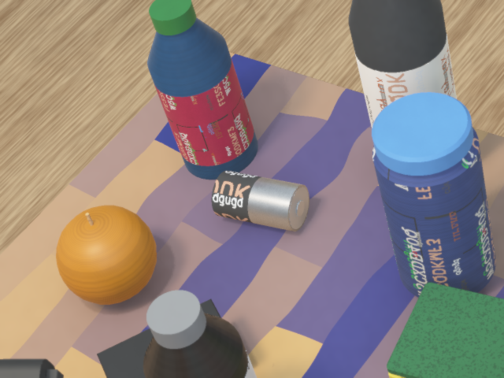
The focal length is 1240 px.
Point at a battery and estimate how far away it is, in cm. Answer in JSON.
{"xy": [261, 200], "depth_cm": 85.6}
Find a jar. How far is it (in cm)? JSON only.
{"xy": [434, 192], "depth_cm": 71.6}
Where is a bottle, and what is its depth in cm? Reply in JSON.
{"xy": [199, 91], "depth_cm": 86.2}
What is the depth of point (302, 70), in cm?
195.2
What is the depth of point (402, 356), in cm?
73.1
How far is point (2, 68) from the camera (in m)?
2.138
